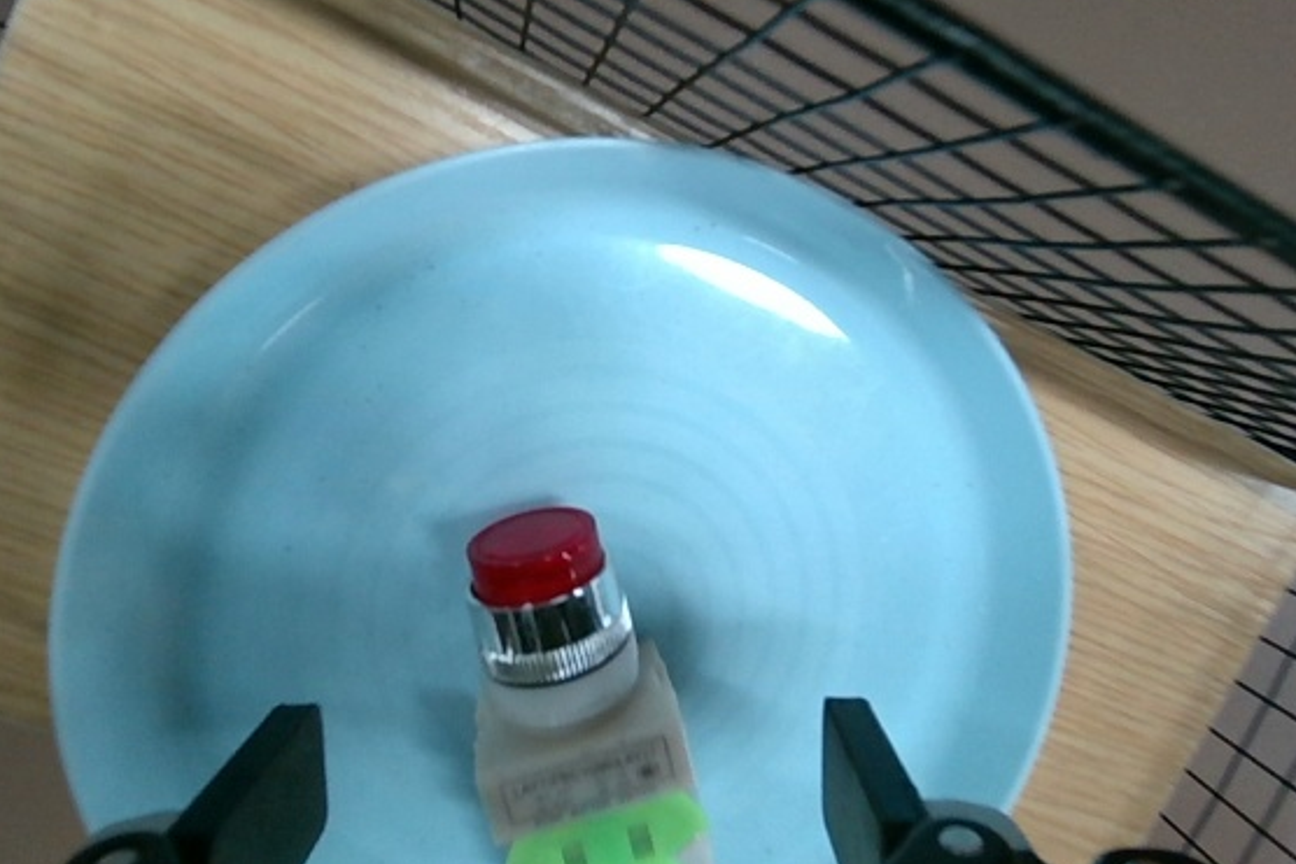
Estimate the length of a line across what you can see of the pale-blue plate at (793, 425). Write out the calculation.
Actual size ≈ 18.0 cm
Edge pixels: (64, 536), (1068, 536)
Apparent size = 1068 − 64 = 1004 px
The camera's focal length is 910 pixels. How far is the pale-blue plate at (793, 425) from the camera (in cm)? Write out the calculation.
Distance = focal length × actual size / apparent size = 910 × 18.0 / 1004 = 16.3 cm
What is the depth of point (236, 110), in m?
0.155
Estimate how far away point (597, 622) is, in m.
0.158
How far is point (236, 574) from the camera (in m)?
0.165
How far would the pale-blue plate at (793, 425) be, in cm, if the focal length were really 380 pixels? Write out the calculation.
Distance = focal length × actual size / apparent size = 380 × 18.0 / 1004 = 6.8 cm
